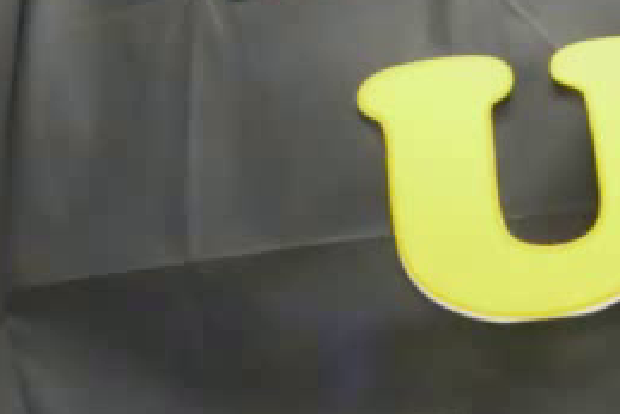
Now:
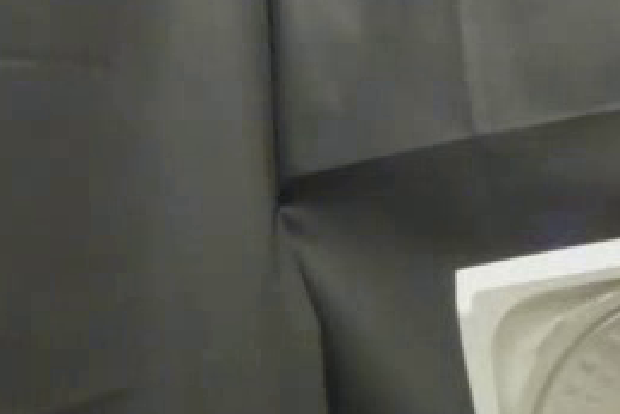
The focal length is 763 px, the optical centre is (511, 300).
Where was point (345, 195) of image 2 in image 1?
[66, 311]
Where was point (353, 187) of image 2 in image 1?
[73, 304]
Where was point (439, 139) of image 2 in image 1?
[154, 257]
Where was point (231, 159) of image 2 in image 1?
out of view
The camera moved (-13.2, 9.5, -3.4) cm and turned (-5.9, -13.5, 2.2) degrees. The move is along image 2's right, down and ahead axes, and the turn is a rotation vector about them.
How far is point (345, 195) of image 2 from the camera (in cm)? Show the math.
Match in image 1: (66, 311)
Lens distortion: too large to triangulate
Depth by eye ≈ 98.8 cm
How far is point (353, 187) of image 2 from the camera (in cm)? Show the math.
Match in image 1: (73, 304)
Lens distortion: too large to triangulate
Depth by eye ≈ 98.3 cm
